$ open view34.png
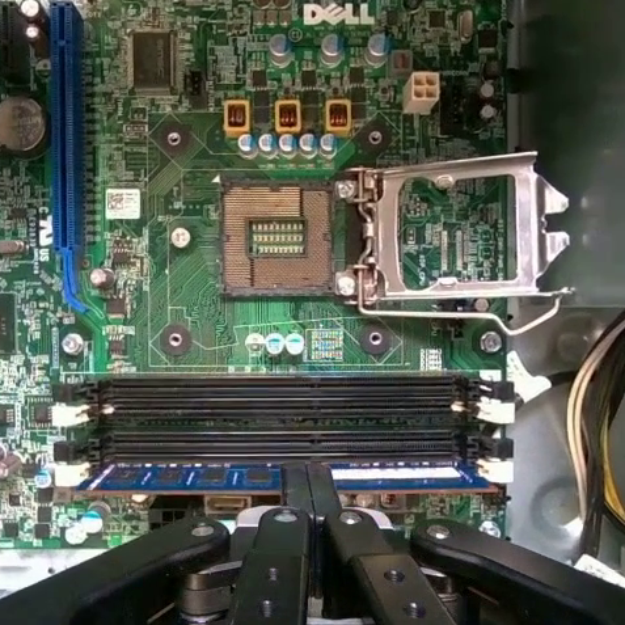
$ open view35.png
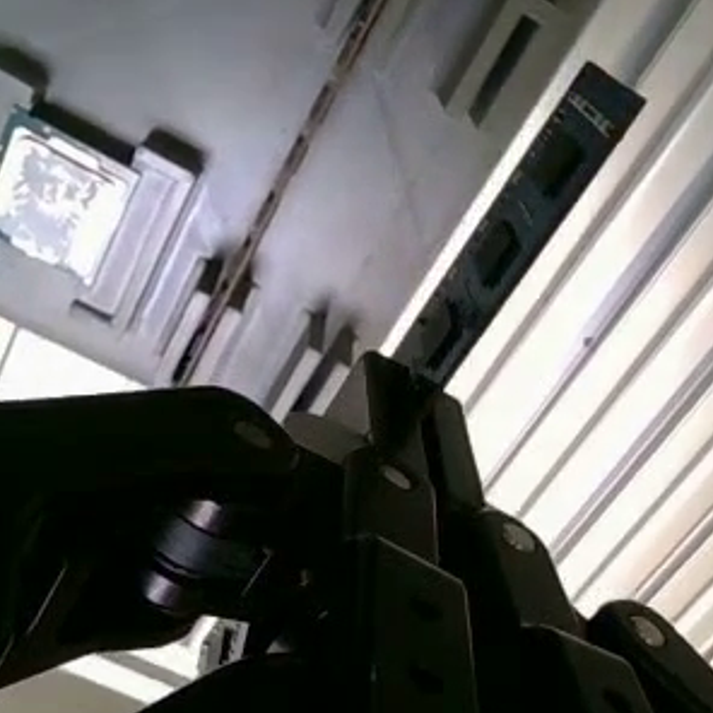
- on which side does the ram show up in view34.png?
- Left
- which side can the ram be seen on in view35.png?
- Right
